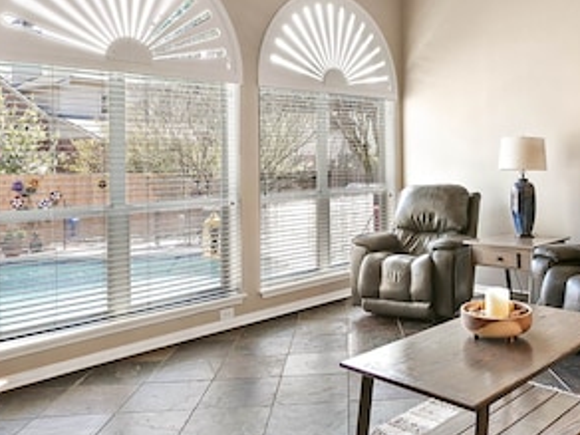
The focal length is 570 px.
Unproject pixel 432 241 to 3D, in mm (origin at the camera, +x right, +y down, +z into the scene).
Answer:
(1158, 186, 4510)

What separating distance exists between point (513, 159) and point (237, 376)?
7.89 feet

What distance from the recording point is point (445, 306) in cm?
404

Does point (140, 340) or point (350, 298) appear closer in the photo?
point (140, 340)

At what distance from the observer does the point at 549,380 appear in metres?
3.08

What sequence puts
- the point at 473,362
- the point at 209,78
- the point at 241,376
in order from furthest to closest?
the point at 209,78 > the point at 241,376 > the point at 473,362

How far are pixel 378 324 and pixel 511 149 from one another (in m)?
1.64

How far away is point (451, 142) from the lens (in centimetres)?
508

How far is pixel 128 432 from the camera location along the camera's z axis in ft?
9.67

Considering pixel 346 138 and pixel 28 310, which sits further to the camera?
pixel 346 138

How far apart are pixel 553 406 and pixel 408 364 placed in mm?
888

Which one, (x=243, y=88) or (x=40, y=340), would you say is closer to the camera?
(x=40, y=340)

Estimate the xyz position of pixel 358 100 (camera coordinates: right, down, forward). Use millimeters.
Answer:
(653, -1098, 5188)

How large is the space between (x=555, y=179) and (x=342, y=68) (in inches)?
81.5

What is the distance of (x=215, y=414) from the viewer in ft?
9.99

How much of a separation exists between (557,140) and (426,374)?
3075 mm

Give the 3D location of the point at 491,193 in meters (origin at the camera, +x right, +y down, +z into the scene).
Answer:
(1.80, -0.21, 4.84)

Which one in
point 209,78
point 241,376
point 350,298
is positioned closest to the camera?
point 241,376

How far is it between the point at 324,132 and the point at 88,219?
6.69ft

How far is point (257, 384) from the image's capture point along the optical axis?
3.37 meters

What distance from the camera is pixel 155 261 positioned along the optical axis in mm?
4098

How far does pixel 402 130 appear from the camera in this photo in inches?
216

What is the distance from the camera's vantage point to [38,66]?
3.53m
